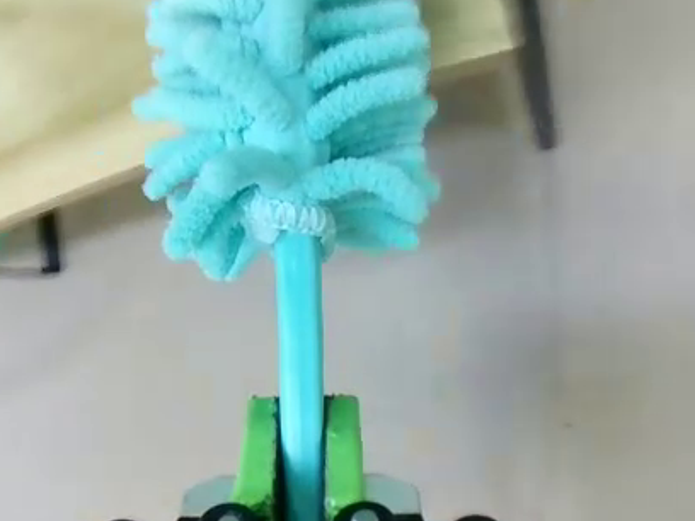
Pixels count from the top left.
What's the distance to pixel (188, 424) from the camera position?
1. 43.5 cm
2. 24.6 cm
1
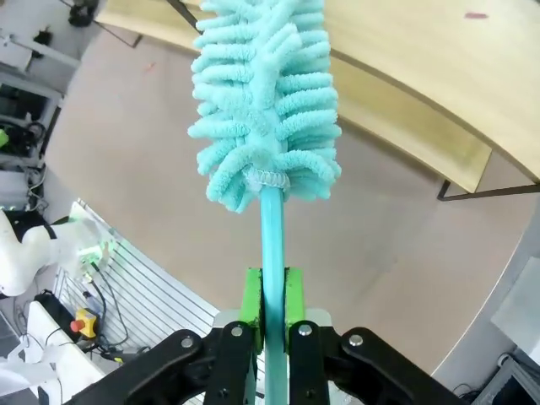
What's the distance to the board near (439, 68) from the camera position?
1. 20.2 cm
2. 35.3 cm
1
